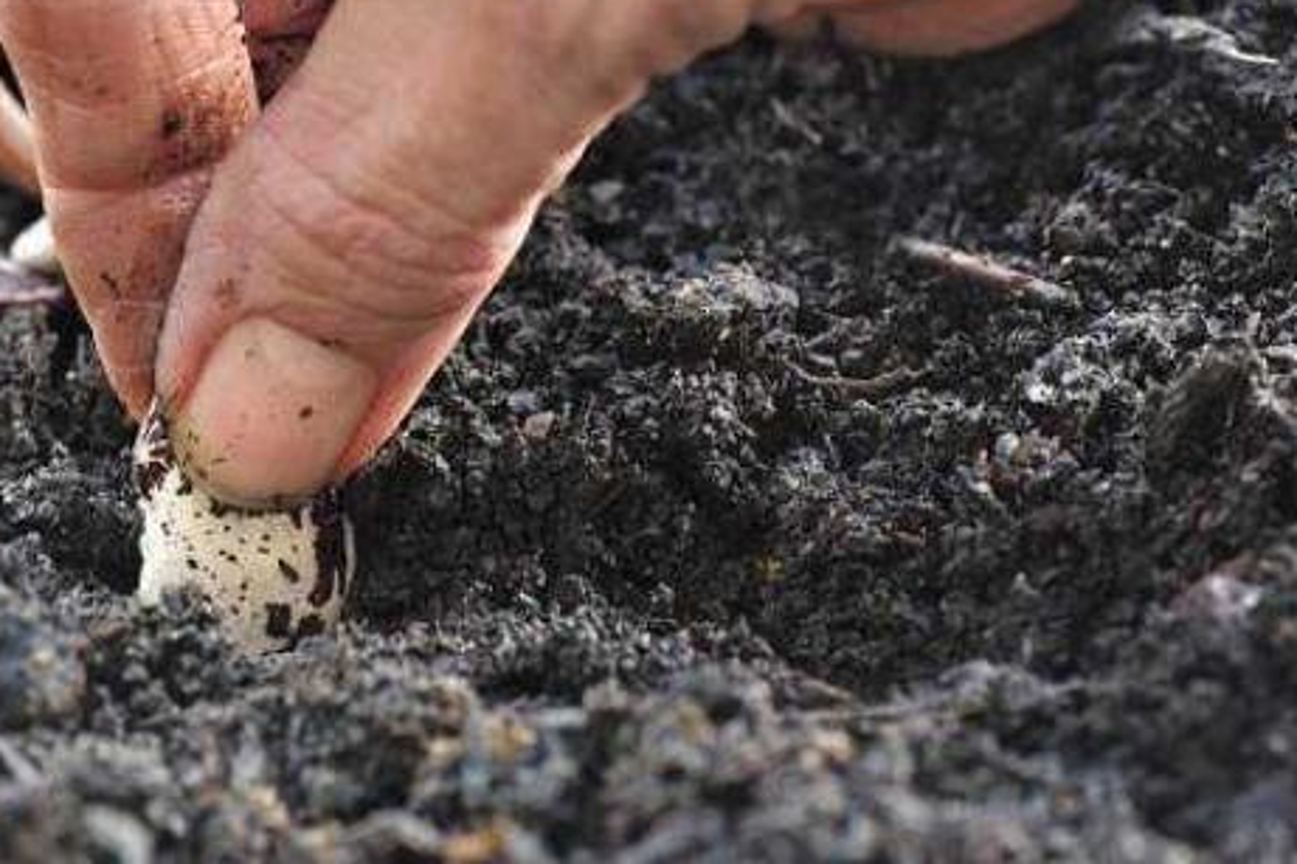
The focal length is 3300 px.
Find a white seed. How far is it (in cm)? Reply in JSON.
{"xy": [240, 550], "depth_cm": 25.0}
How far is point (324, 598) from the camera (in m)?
0.252
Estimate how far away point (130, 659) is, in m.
0.234
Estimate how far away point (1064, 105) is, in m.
0.295
